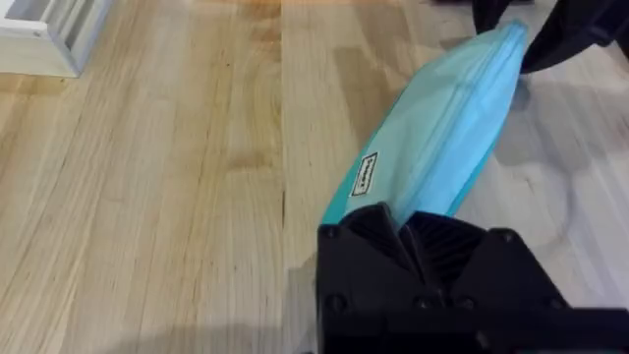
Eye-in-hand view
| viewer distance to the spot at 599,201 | 30.6 cm |
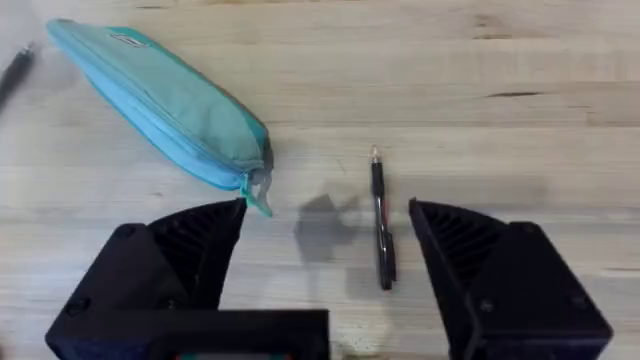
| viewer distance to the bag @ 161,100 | 31.1 cm |
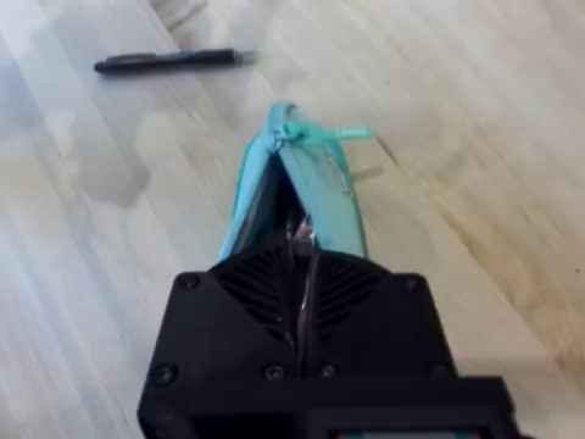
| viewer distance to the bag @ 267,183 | 25.6 cm |
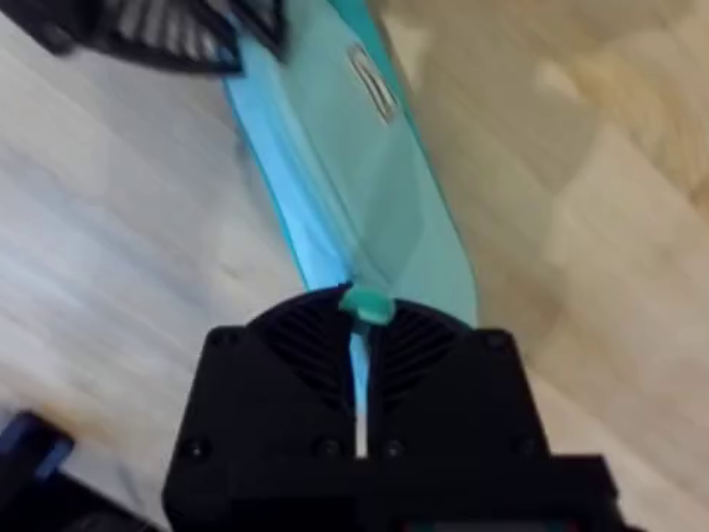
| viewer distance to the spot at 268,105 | 19.9 cm |
